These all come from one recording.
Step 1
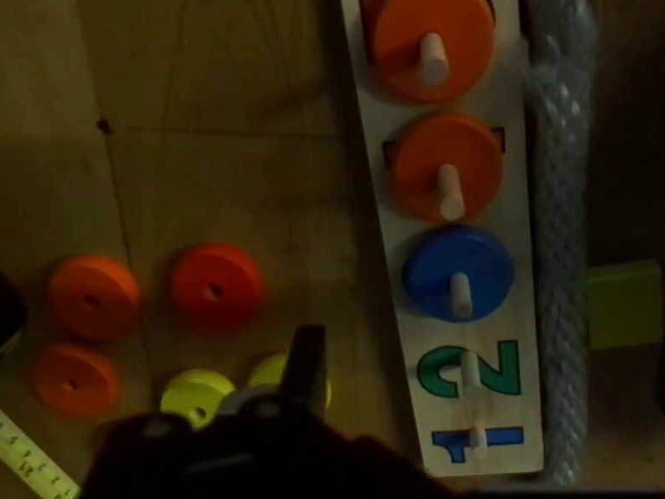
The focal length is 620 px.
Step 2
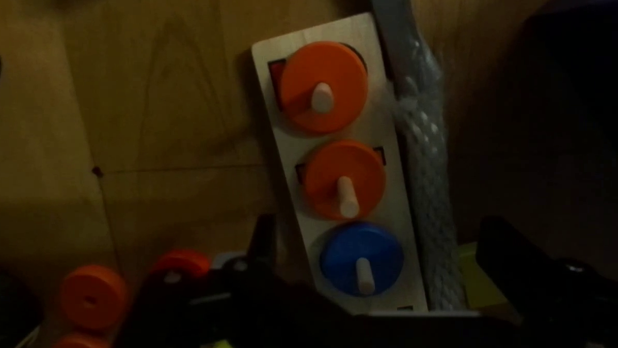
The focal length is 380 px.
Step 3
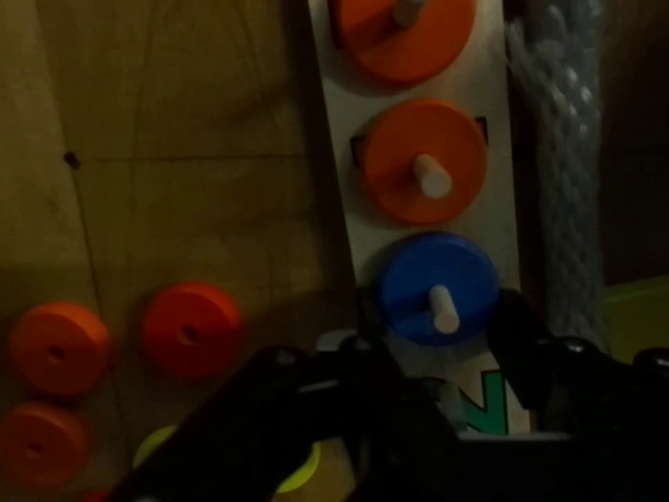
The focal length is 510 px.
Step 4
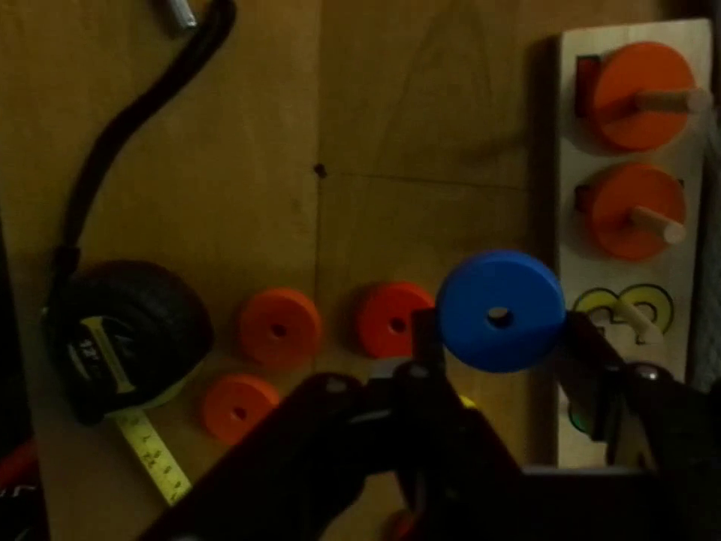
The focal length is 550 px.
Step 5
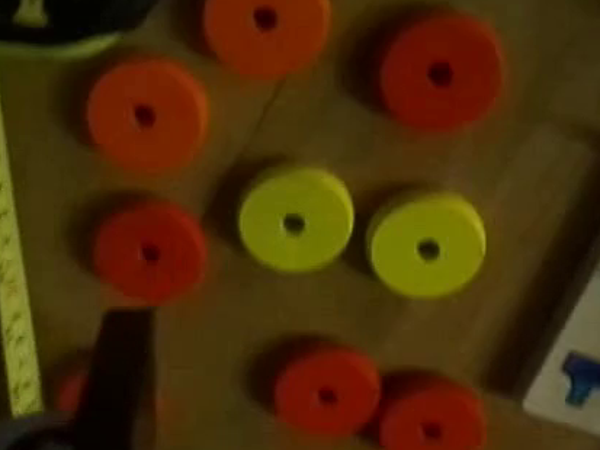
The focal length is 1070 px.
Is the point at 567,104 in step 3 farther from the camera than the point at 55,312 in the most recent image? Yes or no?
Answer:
no
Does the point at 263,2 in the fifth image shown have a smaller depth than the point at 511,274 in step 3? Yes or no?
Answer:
no
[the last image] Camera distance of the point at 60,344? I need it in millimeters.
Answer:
around 375 mm
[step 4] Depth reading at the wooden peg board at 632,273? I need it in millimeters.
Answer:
around 217 mm
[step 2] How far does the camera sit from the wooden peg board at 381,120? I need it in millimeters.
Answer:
around 164 mm
